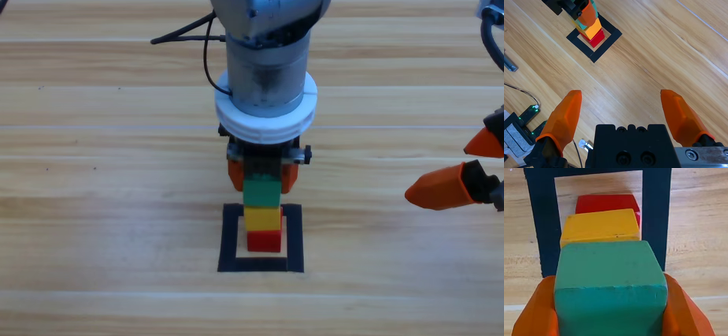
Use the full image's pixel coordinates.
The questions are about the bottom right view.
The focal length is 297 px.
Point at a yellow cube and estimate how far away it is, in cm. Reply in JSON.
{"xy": [599, 226], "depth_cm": 15.5}
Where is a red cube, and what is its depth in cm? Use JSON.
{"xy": [607, 202], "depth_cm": 20.6}
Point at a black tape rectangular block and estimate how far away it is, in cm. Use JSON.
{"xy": [657, 184], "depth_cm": 21.0}
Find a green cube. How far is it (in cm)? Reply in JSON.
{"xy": [609, 292], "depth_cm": 11.1}
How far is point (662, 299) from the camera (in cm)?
11.2
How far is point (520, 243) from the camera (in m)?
0.236
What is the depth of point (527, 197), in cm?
21.8
